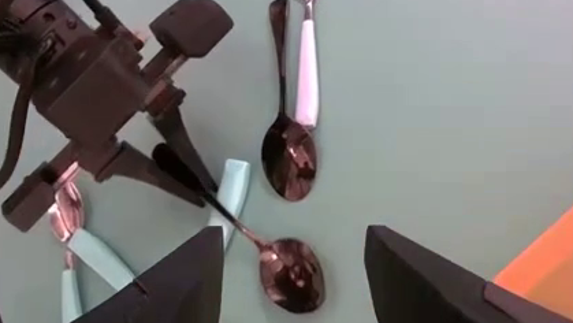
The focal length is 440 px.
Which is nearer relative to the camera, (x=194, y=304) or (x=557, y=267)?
(x=194, y=304)

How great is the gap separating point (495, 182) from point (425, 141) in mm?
45

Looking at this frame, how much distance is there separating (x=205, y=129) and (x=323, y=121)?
9.7 centimetres

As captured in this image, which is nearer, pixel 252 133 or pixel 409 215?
pixel 409 215

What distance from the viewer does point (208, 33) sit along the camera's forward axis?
281 mm

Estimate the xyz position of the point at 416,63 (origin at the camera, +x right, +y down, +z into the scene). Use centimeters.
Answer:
(8.3, -6.3, 29.2)

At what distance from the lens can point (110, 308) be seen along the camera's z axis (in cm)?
6.4

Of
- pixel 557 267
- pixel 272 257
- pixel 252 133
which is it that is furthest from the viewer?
pixel 252 133

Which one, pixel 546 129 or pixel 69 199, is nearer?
pixel 546 129

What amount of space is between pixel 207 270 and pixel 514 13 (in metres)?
0.272

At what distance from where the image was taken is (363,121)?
0.292 metres

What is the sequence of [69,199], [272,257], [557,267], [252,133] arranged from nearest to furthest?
[557,267] → [272,257] → [252,133] → [69,199]

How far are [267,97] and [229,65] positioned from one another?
5.3 centimetres

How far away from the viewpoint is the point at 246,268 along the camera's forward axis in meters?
0.288

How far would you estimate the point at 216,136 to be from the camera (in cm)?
33.9

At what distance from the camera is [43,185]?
0.855 feet

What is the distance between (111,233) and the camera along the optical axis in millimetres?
349

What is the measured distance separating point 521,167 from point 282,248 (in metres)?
0.144

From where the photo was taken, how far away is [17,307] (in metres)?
0.365

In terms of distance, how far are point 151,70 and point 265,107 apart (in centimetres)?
8.8

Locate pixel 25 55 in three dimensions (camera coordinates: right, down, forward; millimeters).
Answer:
(-146, -59, 241)

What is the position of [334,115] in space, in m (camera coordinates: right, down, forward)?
(0.032, -0.031, 0.303)

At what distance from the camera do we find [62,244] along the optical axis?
36.8 centimetres
